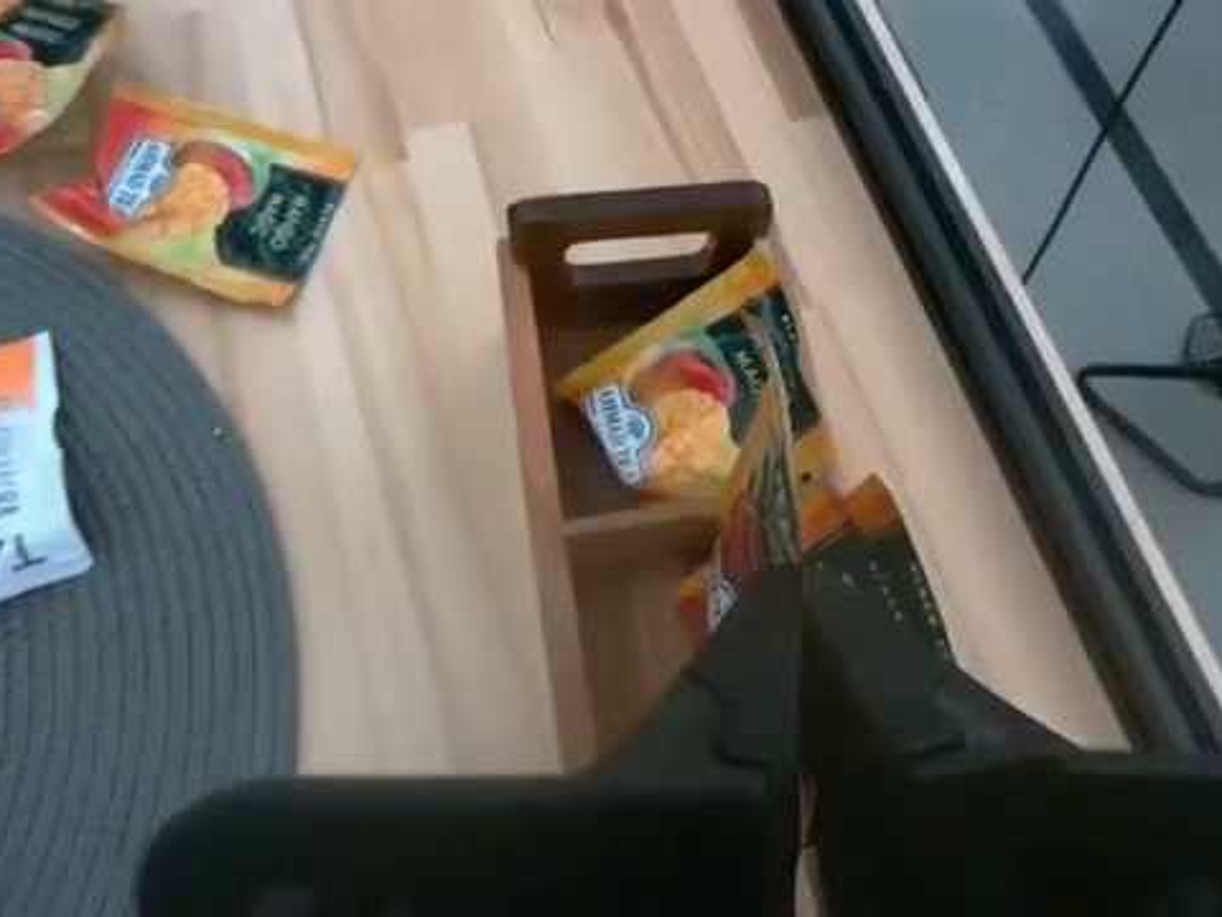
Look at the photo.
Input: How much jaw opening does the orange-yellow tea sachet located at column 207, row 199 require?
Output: 7.4 centimeters
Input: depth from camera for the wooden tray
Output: 20.4 centimeters
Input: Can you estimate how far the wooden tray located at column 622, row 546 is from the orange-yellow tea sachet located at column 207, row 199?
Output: 18.1 centimeters
